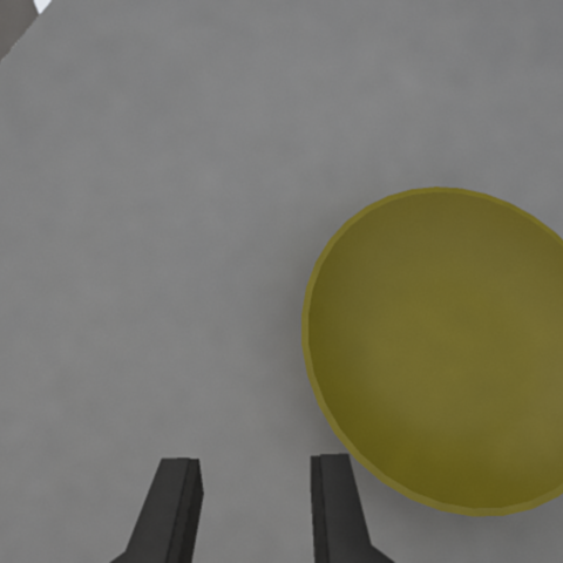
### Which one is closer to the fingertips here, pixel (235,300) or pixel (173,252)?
Of pixel (235,300) and pixel (173,252), the manipulator's fingertips sit nearer to pixel (235,300).

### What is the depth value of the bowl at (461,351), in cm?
Looking through the camera, the bowl at (461,351) is about 24.3 centimetres away.

